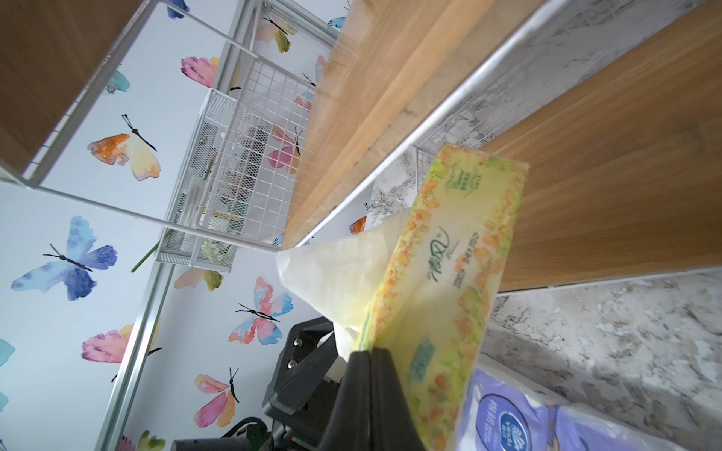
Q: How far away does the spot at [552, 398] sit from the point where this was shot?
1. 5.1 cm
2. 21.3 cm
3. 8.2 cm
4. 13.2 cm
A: 2.
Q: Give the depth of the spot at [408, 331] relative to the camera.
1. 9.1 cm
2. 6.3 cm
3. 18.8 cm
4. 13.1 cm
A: 1.
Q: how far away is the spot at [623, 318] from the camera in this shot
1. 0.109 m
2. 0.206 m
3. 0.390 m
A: 2.
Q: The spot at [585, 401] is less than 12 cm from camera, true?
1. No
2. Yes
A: 1.
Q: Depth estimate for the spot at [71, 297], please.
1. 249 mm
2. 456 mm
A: 2.
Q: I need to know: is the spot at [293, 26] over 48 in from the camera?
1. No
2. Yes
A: 1.
